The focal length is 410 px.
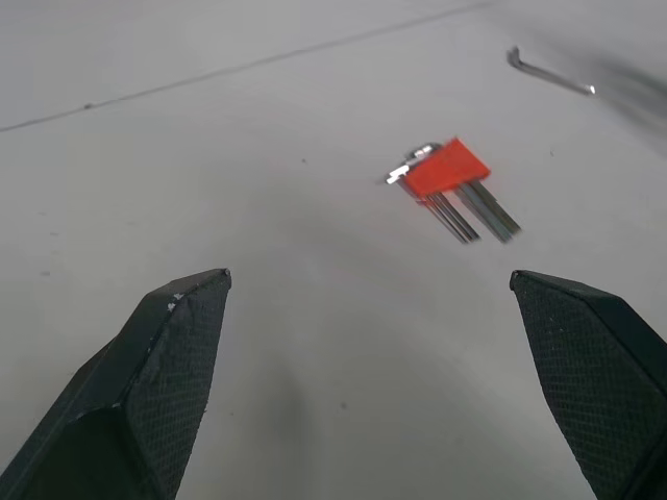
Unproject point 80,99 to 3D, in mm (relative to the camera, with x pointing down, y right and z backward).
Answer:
(-83, -138, -222)

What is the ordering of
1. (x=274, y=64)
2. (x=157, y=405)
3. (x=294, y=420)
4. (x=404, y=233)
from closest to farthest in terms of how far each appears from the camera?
(x=157, y=405), (x=294, y=420), (x=404, y=233), (x=274, y=64)

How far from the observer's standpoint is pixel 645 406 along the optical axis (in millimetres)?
60

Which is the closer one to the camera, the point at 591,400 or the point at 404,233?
the point at 591,400

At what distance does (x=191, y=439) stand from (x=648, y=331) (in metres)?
0.081

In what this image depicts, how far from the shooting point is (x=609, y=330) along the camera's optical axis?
0.223 feet

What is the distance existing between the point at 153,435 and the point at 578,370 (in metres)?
0.074

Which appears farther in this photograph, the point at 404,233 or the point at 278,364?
the point at 404,233

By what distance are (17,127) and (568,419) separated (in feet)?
0.836

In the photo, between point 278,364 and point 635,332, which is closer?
point 635,332

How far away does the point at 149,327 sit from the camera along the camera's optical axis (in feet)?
0.218

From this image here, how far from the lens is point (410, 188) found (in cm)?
22.8

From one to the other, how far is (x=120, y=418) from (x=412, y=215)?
0.180 metres

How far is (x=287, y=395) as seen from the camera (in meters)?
0.134

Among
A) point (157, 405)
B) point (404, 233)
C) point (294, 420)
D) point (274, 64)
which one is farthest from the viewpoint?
point (274, 64)

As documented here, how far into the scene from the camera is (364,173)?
8.94 inches

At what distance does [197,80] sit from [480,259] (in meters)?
0.195

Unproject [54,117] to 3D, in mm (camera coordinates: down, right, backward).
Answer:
(-70, -145, -211)

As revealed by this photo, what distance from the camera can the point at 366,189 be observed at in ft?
0.723

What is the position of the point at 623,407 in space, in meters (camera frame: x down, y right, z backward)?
(0.024, 0.045, -0.064)

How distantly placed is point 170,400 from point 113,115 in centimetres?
20.3

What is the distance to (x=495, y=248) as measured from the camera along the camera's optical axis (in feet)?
0.702

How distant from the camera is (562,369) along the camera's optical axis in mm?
81
